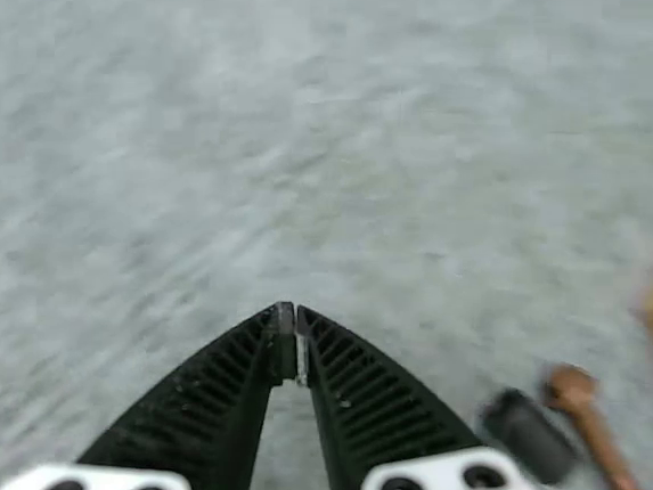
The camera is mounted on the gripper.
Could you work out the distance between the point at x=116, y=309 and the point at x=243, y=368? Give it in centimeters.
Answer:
About 7.4 centimeters, straight-line.
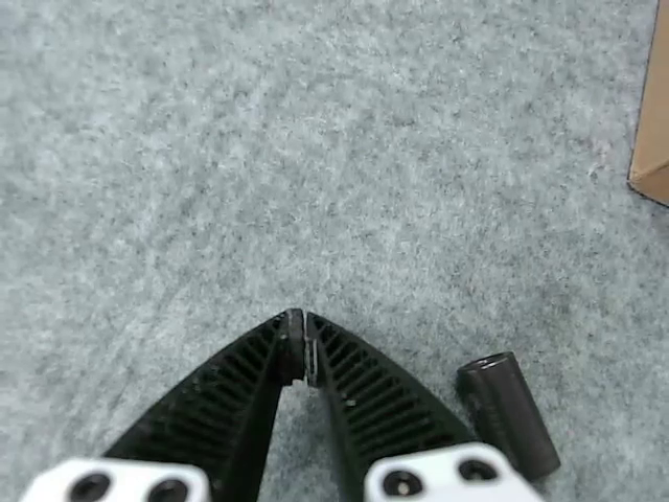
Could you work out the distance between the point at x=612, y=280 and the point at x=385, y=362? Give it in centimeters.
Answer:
About 10.1 centimeters, straight-line.
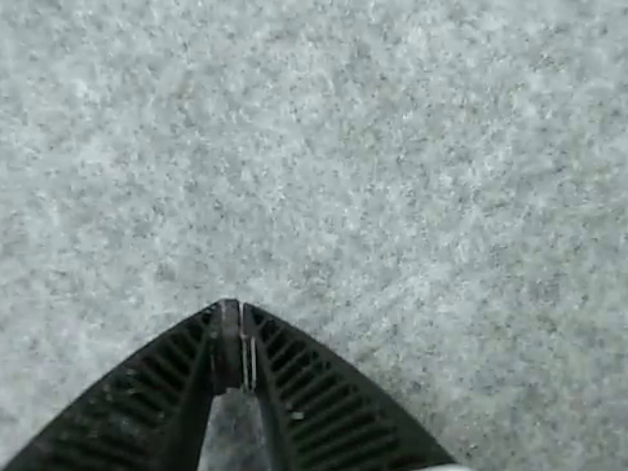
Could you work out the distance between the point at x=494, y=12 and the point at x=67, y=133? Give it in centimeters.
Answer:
About 10.7 centimeters, straight-line.
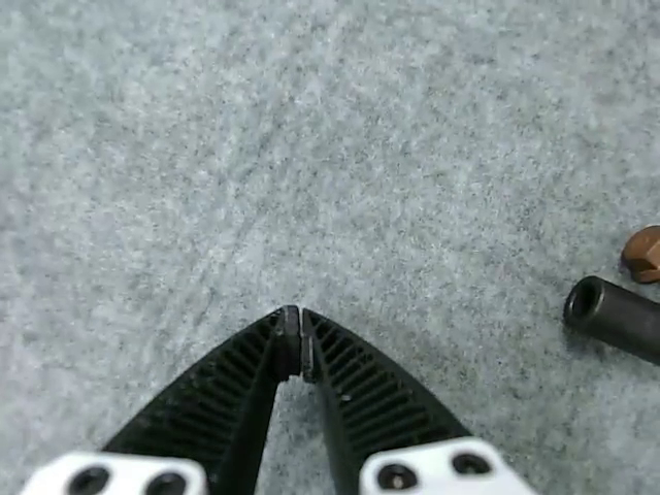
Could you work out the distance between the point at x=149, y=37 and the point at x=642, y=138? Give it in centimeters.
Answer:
About 17.5 centimeters, straight-line.
